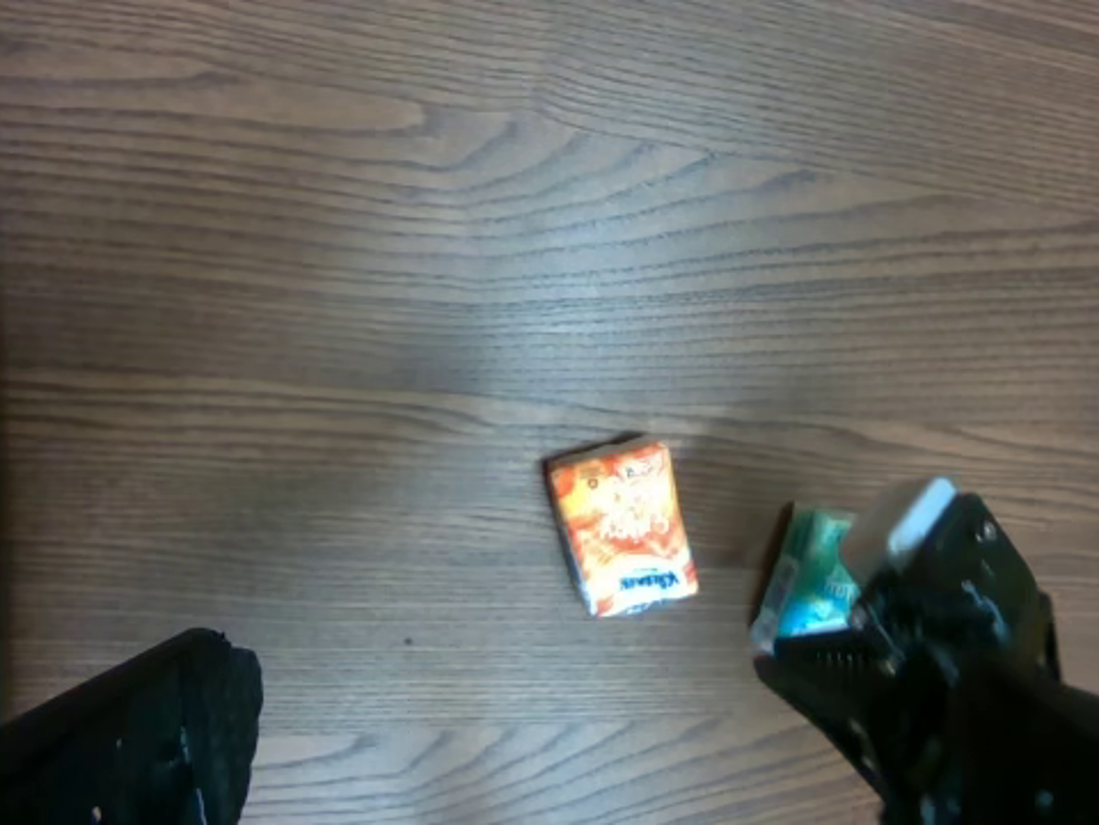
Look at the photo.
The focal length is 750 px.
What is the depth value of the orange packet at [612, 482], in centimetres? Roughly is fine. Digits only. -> 33
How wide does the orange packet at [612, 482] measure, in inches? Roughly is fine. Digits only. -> 2
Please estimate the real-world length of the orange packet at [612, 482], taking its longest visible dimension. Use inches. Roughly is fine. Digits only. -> 3
